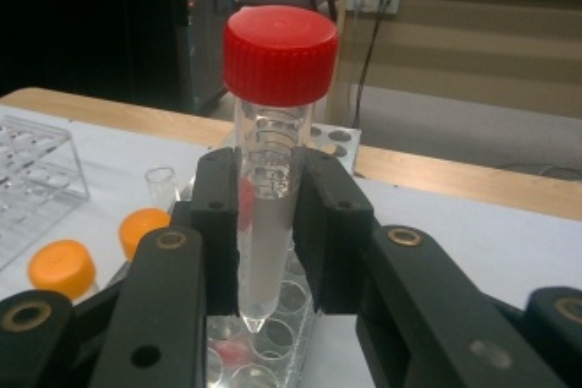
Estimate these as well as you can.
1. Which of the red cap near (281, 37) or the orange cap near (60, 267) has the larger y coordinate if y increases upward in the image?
The red cap
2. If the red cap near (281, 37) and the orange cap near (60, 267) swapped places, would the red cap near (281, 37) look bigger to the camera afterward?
No
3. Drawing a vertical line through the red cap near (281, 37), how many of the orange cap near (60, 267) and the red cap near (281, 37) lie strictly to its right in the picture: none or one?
None
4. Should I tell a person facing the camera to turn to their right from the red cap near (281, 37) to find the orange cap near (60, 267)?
Yes
